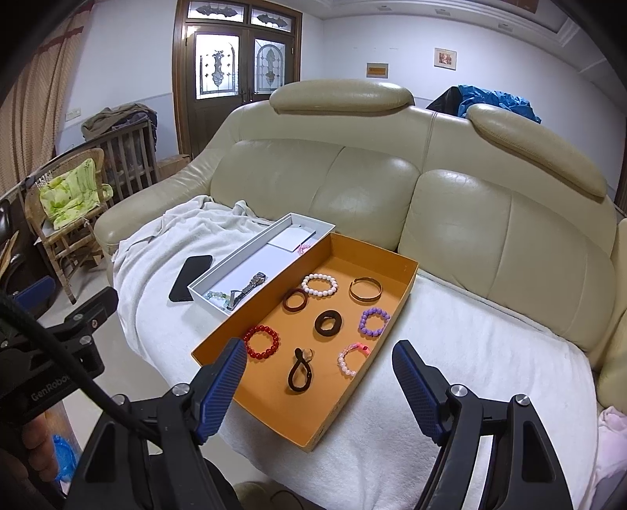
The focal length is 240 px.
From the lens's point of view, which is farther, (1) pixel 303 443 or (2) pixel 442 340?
(2) pixel 442 340

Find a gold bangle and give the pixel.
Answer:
(365,288)

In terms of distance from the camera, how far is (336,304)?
1.397ft

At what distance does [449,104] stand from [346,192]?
0.658 metres

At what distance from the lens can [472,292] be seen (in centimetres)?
45.8

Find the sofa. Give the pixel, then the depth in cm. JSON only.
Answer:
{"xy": [391, 188], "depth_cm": 56.2}

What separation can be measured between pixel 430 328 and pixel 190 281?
1.598 feet

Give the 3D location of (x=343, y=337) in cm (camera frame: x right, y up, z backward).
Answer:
(4.0, -9.5, -37.4)

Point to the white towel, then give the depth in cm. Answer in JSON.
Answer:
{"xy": [450, 352], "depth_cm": 34.3}

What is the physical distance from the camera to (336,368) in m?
0.333

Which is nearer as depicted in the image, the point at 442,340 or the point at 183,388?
the point at 183,388

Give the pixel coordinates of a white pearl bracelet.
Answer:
[320,284]

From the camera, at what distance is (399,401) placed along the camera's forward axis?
29.0 centimetres

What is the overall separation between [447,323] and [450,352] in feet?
0.214

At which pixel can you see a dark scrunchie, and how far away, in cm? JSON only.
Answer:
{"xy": [327, 322], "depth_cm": 39.4}

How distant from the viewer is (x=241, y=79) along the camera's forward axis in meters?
2.288

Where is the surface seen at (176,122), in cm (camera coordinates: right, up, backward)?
(-156.5, 171.3, -192.4)

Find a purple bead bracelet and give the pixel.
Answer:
(374, 317)

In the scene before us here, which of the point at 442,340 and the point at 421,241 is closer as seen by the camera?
the point at 442,340

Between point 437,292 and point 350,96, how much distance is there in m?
0.633

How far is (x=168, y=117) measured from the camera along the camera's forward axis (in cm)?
180.6

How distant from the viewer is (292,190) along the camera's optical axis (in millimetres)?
651

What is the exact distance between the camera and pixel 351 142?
0.659 m
